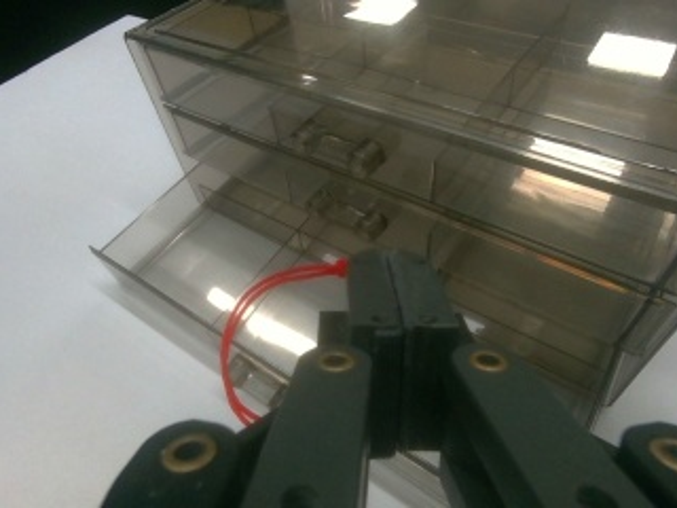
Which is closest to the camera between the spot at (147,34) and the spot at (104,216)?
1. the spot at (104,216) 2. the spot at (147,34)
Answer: 2
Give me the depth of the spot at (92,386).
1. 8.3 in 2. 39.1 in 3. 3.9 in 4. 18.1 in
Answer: 1
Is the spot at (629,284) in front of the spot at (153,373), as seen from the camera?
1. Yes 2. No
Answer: 1
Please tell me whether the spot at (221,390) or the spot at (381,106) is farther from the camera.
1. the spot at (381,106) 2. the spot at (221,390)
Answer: 2
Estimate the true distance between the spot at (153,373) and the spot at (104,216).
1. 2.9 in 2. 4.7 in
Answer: 2
